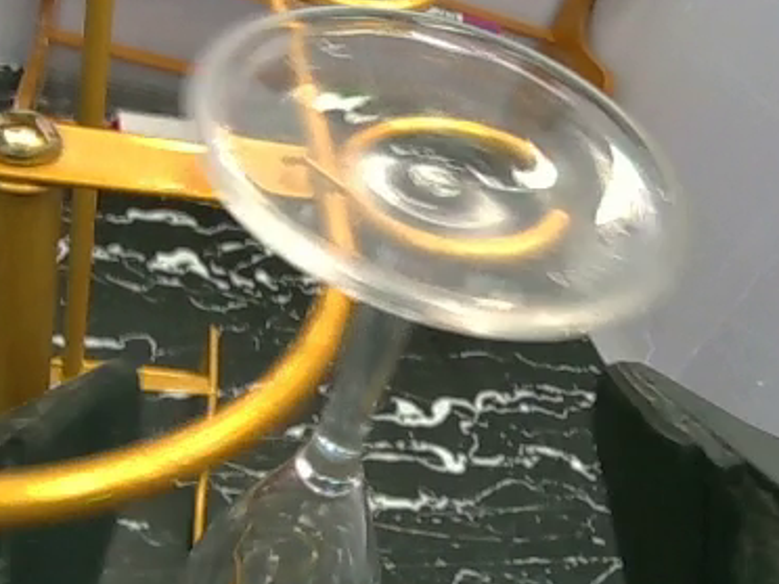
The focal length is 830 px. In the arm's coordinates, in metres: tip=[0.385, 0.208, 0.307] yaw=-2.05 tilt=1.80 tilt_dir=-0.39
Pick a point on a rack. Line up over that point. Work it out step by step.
Rack: at (24, 155)
Going straight down, the gripper lands at: (369, 372)
Gap right in the picture ≈ -0.057 m
Gap up in the picture ≈ -0.019 m, after correcting for the viewing angle (in raw pixels, the point is above the landing spot)
Picture right, in the arm's axes = (cos(yaw), sin(yaw)) = (cos(-2.05), sin(-2.05)) = (-0.461, -0.887)
Picture up, in the arm's axes = (-sin(yaw), cos(yaw)) = (0.887, -0.461)
Move = gap right * picture right + gap up * picture up = -0.057 * (-0.461, -0.887) + (-0.019) * (0.887, -0.461) = (0.009, 0.059) m
New position = tip + move = (0.385, 0.208) + (0.009, 0.059) = (0.394, 0.267) m
Distance to move = sqrt(0.009^2 + 0.059^2) = 0.060 m
Lined up to begin with (within 0.02 m)? 0.060 >= 0.02, so no
